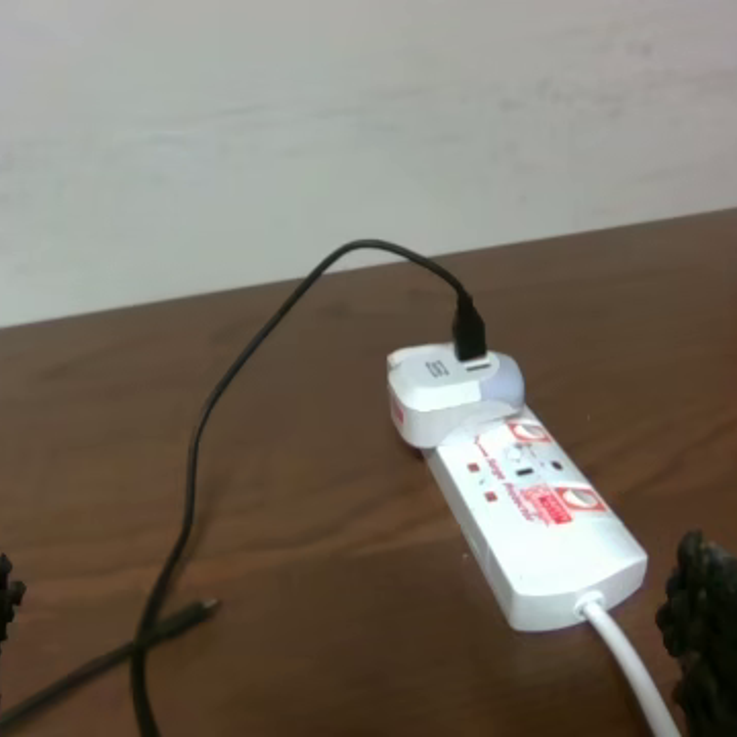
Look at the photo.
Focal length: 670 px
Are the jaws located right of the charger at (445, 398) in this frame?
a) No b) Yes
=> a) No
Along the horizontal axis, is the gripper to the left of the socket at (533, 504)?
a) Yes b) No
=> a) Yes
